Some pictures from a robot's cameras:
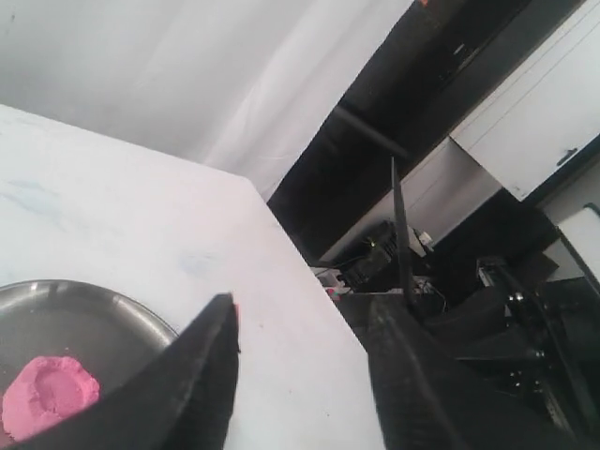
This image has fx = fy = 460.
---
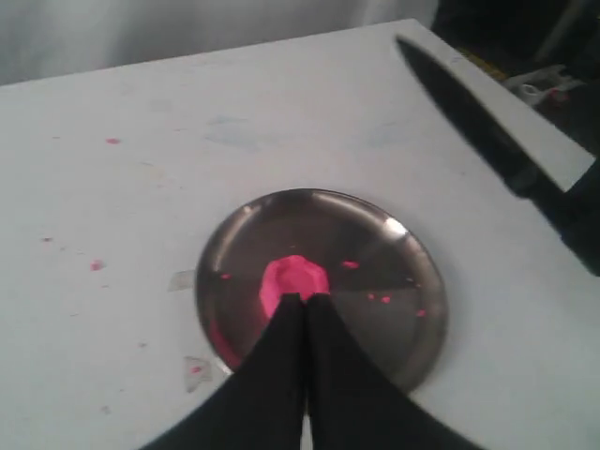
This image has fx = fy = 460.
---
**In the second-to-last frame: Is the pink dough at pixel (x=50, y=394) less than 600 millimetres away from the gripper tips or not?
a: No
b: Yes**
b: Yes

